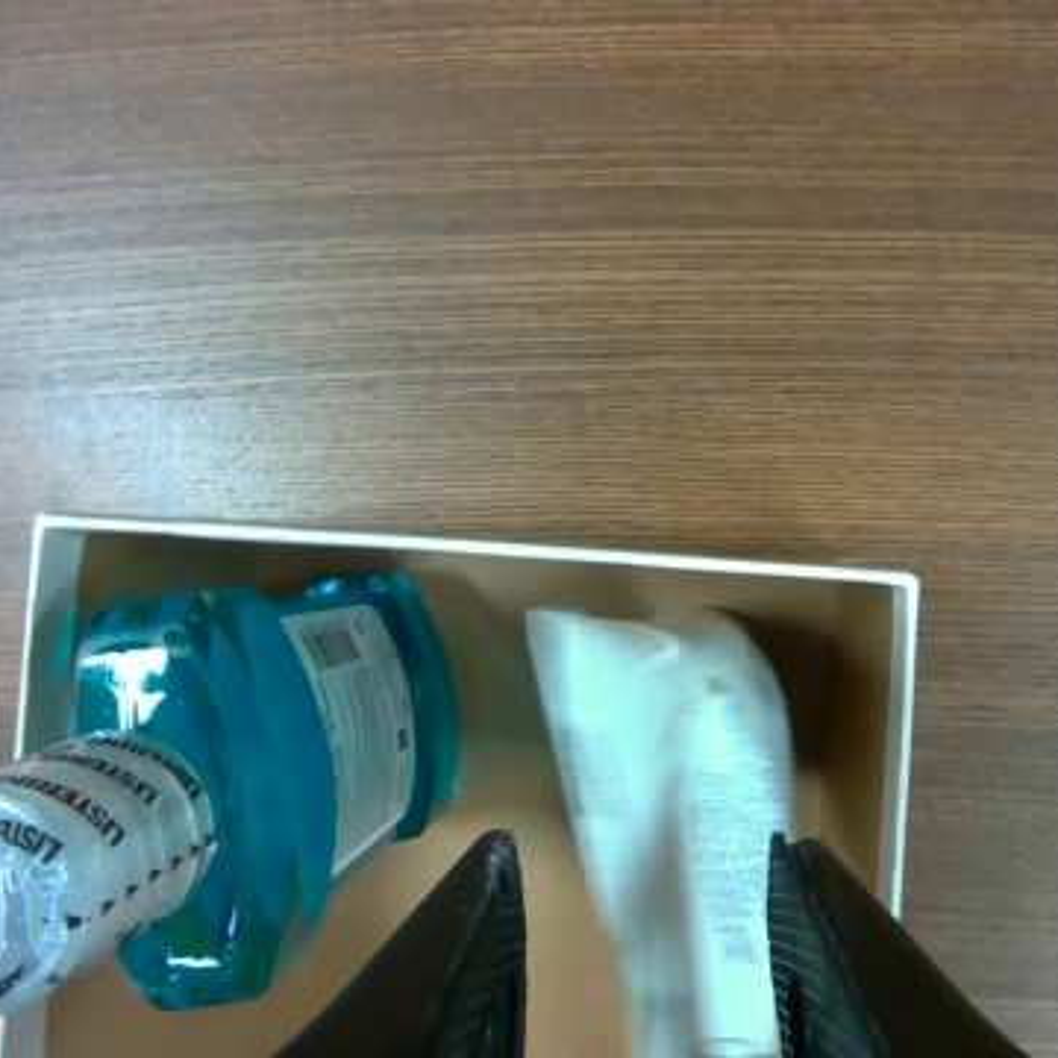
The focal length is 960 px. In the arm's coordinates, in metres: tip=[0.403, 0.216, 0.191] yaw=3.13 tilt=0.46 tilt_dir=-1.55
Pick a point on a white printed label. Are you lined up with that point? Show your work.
White printed label: at (342, 642)
Where the gripper would land: (683, 660)
Error right in the picture ≈ -0.077 m
Error up in the picture ≈ 0.012 m
Picture right, in the arm's axes = (cos(yaw), sin(yaw)) = (cos(3.13), sin(3.13)) = (-1.000, 0.012)
Picture up, in the arm's axes = (-sin(yaw), cos(yaw)) = (-0.012, -1.000)
Move = error right · picture right + error up · picture up = -0.077 · (-1.000, 0.012) + 0.012 · (-0.012, -1.000) = (0.077, -0.013) m
Target = tip + move = (0.403, 0.216) + (0.077, -0.013) = (0.480, 0.203) m
Length of the move = √(0.077² + (-0.013)²) = 0.078 m
Lined up (within 0.02 m)? 0.078 ≥ 0.02, so no
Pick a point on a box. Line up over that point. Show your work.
Box: at (827, 615)
Where the gripper would land: (683, 660)
Error right in the picture ≈ 0.043 m
Error up in the picture ≈ 0.014 m
Picture right, in the arm's axes = (cos(yaw), sin(yaw)) = (cos(3.13), sin(3.13)) = (-1.000, 0.012)
Picture up, in the arm's axes = (-sin(yaw), cos(yaw)) = (-0.012, -1.000)
Move = error right · picture right + error up · picture up = 0.043 · (-1.000, 0.012) + 0.014 · (-0.012, -1.000) = (-0.043, -0.013) m
Target = tip + move = (0.403, 0.216) + (-0.043, -0.013) = (0.360, 0.203) m
Length of the move = √((-0.043)² + (-0.013)²) = 0.045 m
Lined up already (within 0.02 m)? 0.045 ≥ 0.02, so no
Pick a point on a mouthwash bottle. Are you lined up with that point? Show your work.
Mouthwash bottle: at (160, 841)
Where the gripper would land: (683, 660)
Error right in the picture ≈ -0.077 m
Error up in the picture ≈ -0.011 m
Picture right, in the arm's axes = (cos(yaw), sin(yaw)) = (cos(3.13), sin(3.13)) = (-1.000, 0.012)
Picture up, in the arm's axes = (-sin(yaw), cos(yaw)) = (-0.012, -1.000)
Move = error right · picture right + error up · picture up = -0.077 · (-1.000, 0.012) + (-0.011) · (-0.012, -1.000) = (0.077, 0.010) m
Target = tip + move = (0.403, 0.216) + (0.077, 0.010) = (0.480, 0.226) m
Length of the move = √(0.077² + 0.010²) = 0.078 m
Lined up (within 0.02 m)? 0.078 ≥ 0.02, so no
